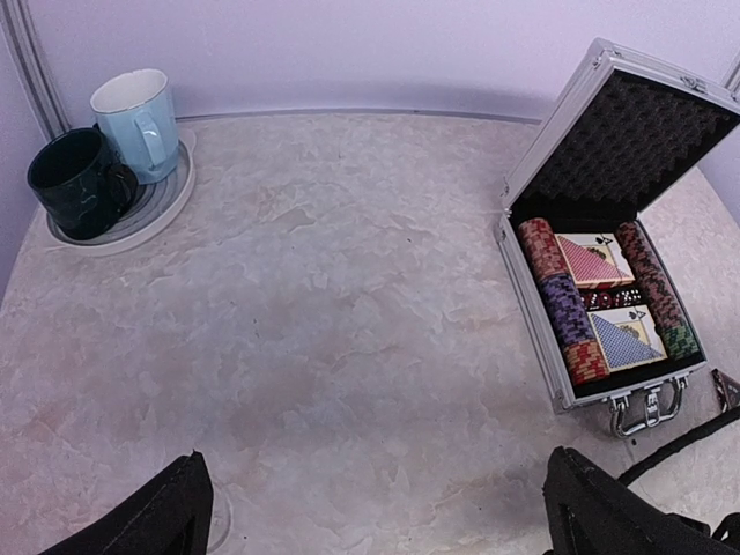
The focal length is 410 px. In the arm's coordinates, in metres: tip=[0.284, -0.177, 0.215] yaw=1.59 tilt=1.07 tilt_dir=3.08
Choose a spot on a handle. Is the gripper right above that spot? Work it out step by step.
Handle: at (145, 121)
Spot straight below the gripper: (334, 510)
Error right in the picture ~ -0.192 m
Error up in the picture ~ 0.287 m
Picture right, in the arm's axes = (cos(yaw), sin(yaw)) = (cos(1.59), sin(1.59)) = (-0.019, 1.000)
Picture up, in the arm's axes = (-sin(yaw), cos(yaw)) = (-1.000, -0.019)
Move = error right * picture right + error up * picture up = -0.192 * (-0.019, 1.000) + 0.287 * (-1.000, -0.019) = (-0.283, -0.197) m
Goal = tip + move = (0.284, -0.177) + (-0.283, -0.197) = (0.001, -0.374) m
Length of the move = sqrt((-0.283)**2 + (-0.197)**2) = 0.345 m
Lined up (within 0.02 m)? 0.345 >= 0.02, so no
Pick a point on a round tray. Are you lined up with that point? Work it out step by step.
Round tray: at (160, 201)
Spot straight below the gripper: (334, 510)
Error right in the picture ~ -0.198 m
Error up in the picture ~ 0.281 m
Picture right, in the arm's axes = (cos(yaw), sin(yaw)) = (cos(1.59), sin(1.59)) = (-0.019, 1.000)
Picture up, in the arm's axes = (-sin(yaw), cos(yaw)) = (-1.000, -0.019)
Move = error right * picture right + error up * picture up = -0.198 * (-0.019, 1.000) + 0.281 * (-1.000, -0.019) = (-0.277, -0.203) m
Goal = tip + move = (0.284, -0.177) + (-0.277, -0.203) = (0.007, -0.380) m
Length of the move = sqrt((-0.277)**2 + (-0.203)**2) = 0.343 m
Lined up (within 0.02 m)? 0.343 >= 0.02, so no
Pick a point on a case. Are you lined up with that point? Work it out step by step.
Case: at (633, 120)
Spot straight below the gripper: (334, 510)
Error right in the picture ~ 0.239 m
Error up in the picture ~ 0.264 m
Picture right, in the arm's axes = (cos(yaw), sin(yaw)) = (cos(1.59), sin(1.59)) = (-0.019, 1.000)
Picture up, in the arm's axes = (-sin(yaw), cos(yaw)) = (-1.000, -0.019)
Move = error right * picture right + error up * picture up = 0.239 * (-0.019, 1.000) + 0.264 * (-1.000, -0.019) = (-0.269, 0.234) m
Goal = tip + move = (0.284, -0.177) + (-0.269, 0.234) = (0.015, 0.057) m
Length of the move = sqrt((-0.269)**2 + 0.234**2) = 0.357 m
Lined up (within 0.02 m)? 0.357 >= 0.02, so no
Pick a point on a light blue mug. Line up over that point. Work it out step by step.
Light blue mug: at (142, 150)
Spot straight below the gripper: (334, 510)
Error right in the picture ~ -0.203 m
Error up in the picture ~ 0.287 m
Picture right, in the arm's axes = (cos(yaw), sin(yaw)) = (cos(1.59), sin(1.59)) = (-0.019, 1.000)
Picture up, in the arm's axes = (-sin(yaw), cos(yaw)) = (-1.000, -0.019)
Move = error right * picture right + error up * picture up = -0.203 * (-0.019, 1.000) + 0.287 * (-1.000, -0.019) = (-0.283, -0.208) m
Goal = tip + move = (0.284, -0.177) + (-0.283, -0.208) = (0.001, -0.385) m
Length of the move = sqrt((-0.283)**2 + (-0.208)**2) = 0.351 m
Lined up to begin with (within 0.02 m)? 0.351 >= 0.02, so no
